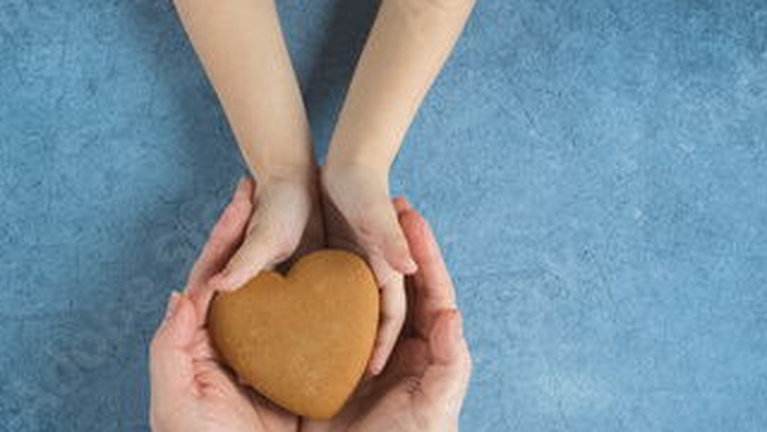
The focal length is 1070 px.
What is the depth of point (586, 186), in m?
0.61
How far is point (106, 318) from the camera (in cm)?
59.1
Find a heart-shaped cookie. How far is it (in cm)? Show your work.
Pixel: (300, 332)
Opposite edges: (233, 368), (377, 289)
Size in the image = sqrt((377 - 233)^2 + (368 - 289)^2) = 164 px
Actual size: about 7.8 cm
Distance from the camera = focal length * actual size / size in the image = 1070 * 7.8 / 164 = 50.9 cm
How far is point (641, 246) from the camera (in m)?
0.61
